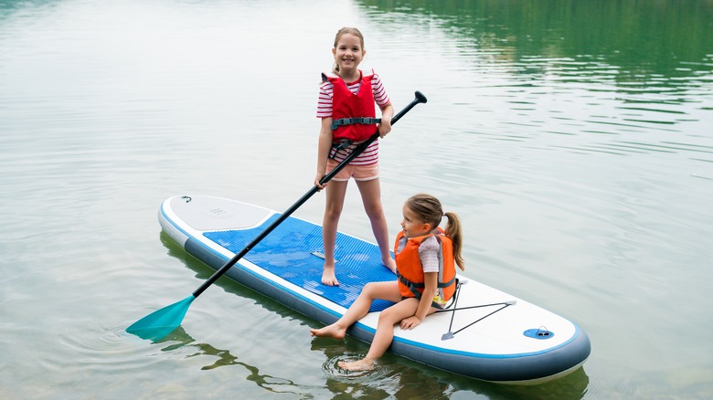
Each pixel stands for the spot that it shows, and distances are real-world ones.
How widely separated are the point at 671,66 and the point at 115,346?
1422 cm

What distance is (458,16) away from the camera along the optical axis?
26.8 metres

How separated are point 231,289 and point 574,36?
1776 centimetres

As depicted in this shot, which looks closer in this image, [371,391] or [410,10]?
[371,391]

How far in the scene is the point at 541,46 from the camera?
62.3 feet

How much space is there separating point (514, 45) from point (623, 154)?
11054mm

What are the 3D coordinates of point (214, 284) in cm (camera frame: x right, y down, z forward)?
(-107, 64, 545)

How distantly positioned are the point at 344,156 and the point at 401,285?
3.24 feet

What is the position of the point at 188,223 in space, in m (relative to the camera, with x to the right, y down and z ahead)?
(-1.42, 0.20, 6.09)

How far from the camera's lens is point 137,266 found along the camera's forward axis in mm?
5746

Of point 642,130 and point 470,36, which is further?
point 470,36

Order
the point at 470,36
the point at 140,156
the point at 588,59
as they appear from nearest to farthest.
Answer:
the point at 140,156, the point at 588,59, the point at 470,36

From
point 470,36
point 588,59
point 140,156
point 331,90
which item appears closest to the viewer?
point 331,90

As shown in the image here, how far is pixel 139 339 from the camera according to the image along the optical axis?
15.2 feet

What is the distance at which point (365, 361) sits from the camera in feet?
13.9

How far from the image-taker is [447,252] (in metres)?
4.27

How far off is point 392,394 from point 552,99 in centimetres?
898

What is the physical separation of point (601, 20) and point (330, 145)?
2175 centimetres

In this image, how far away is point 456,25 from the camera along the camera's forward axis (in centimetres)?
2409

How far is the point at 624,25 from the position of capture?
74.9 ft

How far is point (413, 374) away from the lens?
164 inches

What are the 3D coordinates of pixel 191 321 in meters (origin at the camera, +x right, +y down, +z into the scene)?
(-1.12, 0.83, 4.91)

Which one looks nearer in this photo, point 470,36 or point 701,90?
point 701,90
